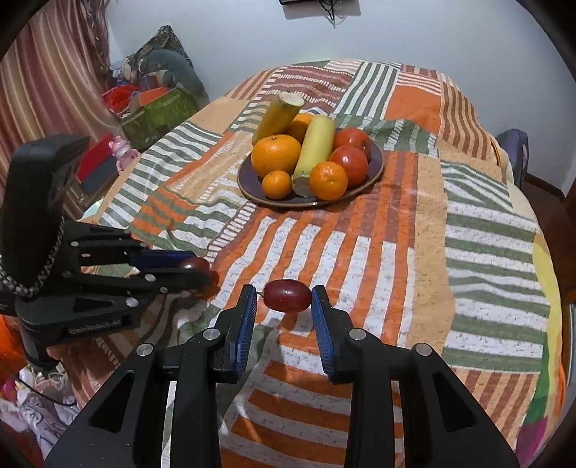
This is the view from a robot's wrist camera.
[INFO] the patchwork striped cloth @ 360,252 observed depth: 177 millimeters
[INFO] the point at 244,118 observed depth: 426 millimeters
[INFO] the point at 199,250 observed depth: 220 millimeters
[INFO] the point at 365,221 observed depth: 203 millimeters
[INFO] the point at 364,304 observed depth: 144 millimeters
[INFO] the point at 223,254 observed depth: 206 millimeters
